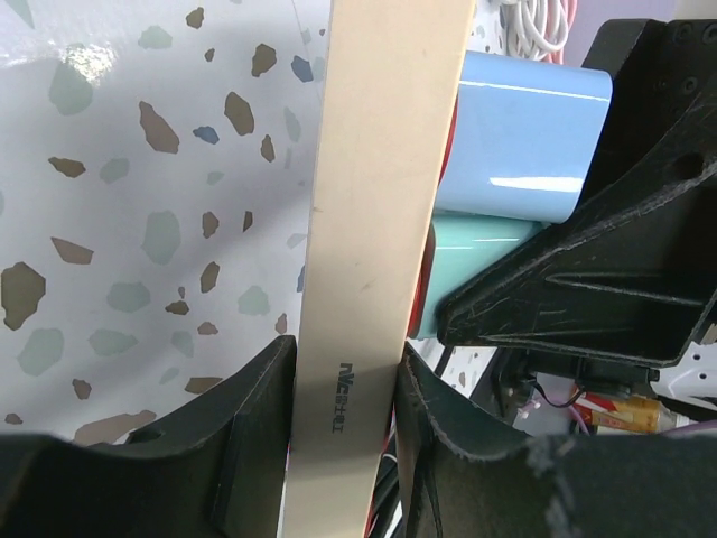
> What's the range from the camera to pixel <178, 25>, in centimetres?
16.9
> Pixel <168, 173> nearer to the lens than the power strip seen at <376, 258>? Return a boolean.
false
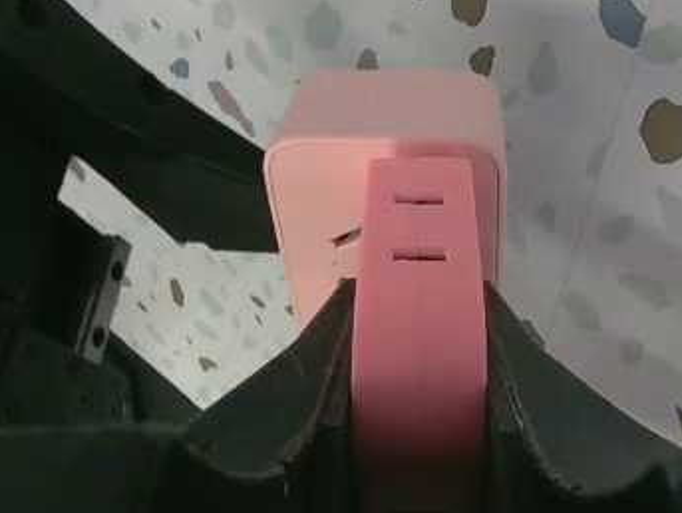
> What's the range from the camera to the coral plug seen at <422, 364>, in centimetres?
10.0
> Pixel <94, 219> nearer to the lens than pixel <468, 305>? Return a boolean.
false
